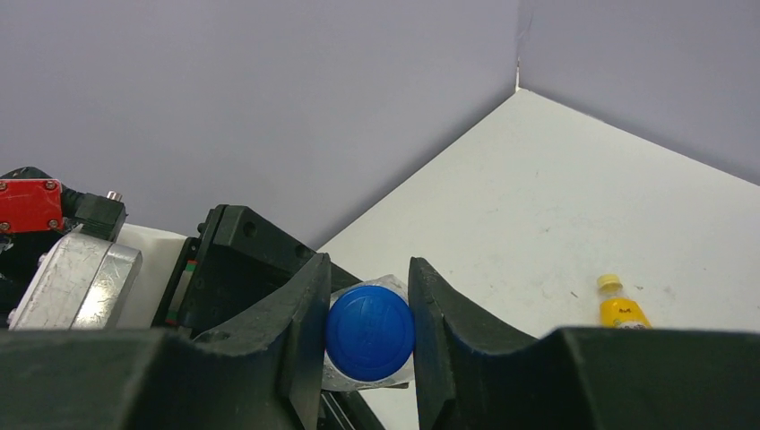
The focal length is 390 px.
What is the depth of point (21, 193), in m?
0.134
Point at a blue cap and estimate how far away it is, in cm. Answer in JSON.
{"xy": [370, 322], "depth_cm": 11.7}
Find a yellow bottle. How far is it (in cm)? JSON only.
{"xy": [621, 313], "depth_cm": 51.9}
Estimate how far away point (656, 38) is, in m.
0.616
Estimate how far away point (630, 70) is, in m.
0.683
